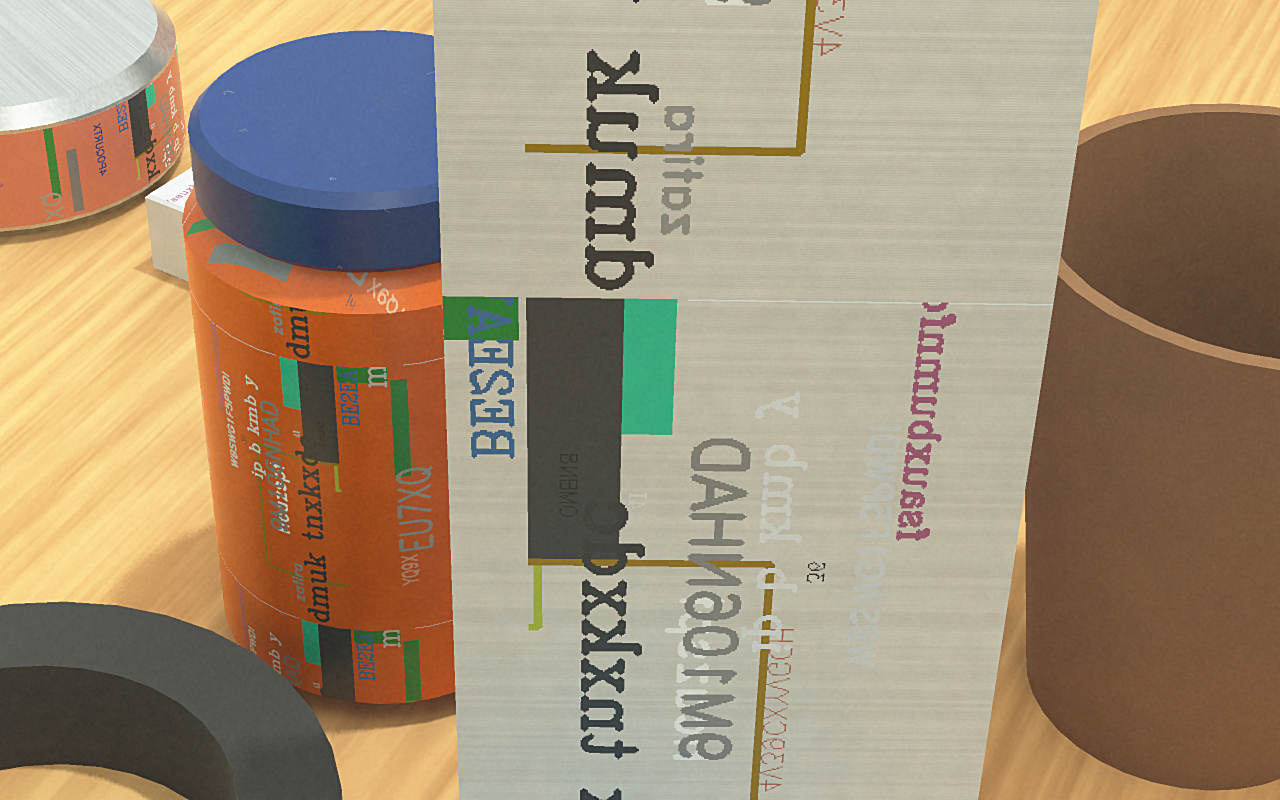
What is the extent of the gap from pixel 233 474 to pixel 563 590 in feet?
0.437

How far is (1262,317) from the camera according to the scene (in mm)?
436

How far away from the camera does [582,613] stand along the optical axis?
0.295 metres

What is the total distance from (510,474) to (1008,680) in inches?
7.46

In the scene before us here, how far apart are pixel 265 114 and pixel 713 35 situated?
158 millimetres

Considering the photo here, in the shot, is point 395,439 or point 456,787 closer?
point 395,439

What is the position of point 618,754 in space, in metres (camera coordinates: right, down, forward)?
(-0.003, 0.047, 0.310)

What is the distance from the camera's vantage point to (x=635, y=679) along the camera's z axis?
0.302 meters

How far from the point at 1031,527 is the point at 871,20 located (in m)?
0.189

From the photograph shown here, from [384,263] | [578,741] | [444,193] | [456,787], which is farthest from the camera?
[456,787]

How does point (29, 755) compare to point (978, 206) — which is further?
point (29, 755)

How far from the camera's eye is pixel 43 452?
1.626ft

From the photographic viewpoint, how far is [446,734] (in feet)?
1.412

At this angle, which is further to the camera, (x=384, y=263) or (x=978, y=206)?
(x=384, y=263)

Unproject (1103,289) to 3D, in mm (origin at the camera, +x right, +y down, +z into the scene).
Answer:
(85, -20, 428)

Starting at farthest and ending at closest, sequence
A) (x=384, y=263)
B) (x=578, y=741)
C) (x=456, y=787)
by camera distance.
1. (x=456, y=787)
2. (x=384, y=263)
3. (x=578, y=741)

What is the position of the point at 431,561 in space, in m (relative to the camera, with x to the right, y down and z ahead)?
(-0.037, 0.028, 0.410)

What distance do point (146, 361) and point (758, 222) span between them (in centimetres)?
29.0

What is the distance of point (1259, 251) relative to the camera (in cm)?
43.0

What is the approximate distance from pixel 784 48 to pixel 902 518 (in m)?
0.066

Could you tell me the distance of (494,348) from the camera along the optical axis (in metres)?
0.271

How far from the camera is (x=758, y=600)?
0.294 meters

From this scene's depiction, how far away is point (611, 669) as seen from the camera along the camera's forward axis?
11.85 inches
